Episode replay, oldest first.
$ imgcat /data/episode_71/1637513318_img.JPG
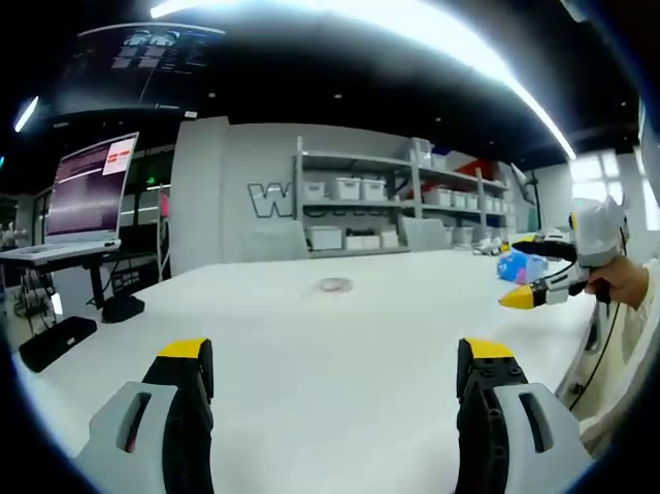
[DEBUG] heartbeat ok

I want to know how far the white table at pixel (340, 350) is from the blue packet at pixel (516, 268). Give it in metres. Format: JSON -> {"result_m": 0.49}
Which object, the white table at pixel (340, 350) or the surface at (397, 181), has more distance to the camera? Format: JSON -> {"result": "surface at (397, 181)"}
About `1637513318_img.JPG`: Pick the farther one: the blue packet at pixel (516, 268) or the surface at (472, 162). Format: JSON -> {"result": "surface at (472, 162)"}
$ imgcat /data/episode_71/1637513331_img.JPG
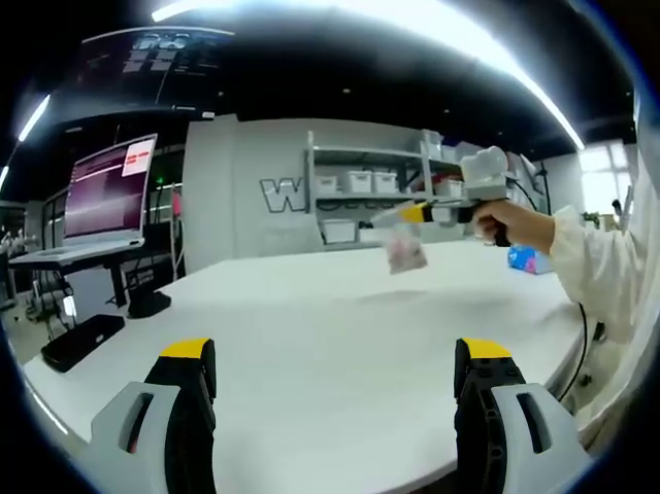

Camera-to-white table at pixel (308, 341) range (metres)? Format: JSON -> {"result_m": 0.23}
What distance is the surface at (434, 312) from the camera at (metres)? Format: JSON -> {"result_m": 0.28}
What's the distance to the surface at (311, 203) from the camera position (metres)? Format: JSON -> {"result_m": 2.38}
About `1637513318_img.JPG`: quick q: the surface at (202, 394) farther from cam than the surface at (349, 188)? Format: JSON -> {"result": false}
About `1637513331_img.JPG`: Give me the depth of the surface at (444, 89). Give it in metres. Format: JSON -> {"result_m": 2.34}
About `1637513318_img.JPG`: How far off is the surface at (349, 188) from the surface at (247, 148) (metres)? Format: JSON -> {"result_m": 1.65}
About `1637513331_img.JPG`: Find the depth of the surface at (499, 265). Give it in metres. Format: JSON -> {"result_m": 0.52}
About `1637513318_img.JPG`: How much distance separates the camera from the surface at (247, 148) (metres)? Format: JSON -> {"result_m": 2.75}
